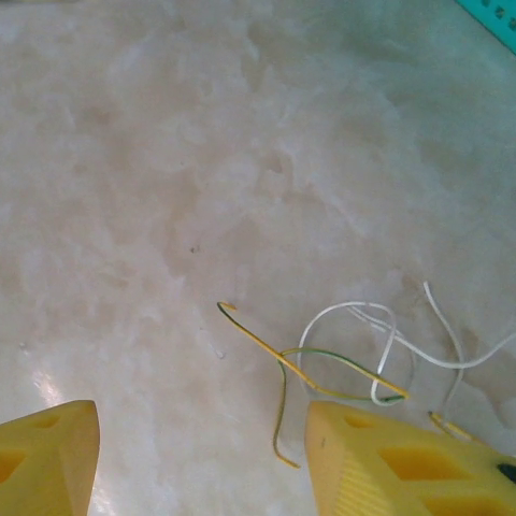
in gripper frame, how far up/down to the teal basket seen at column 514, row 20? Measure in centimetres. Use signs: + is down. -9.1
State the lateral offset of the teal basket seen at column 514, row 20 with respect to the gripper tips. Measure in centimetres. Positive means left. -17.0
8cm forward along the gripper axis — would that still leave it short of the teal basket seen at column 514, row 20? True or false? true
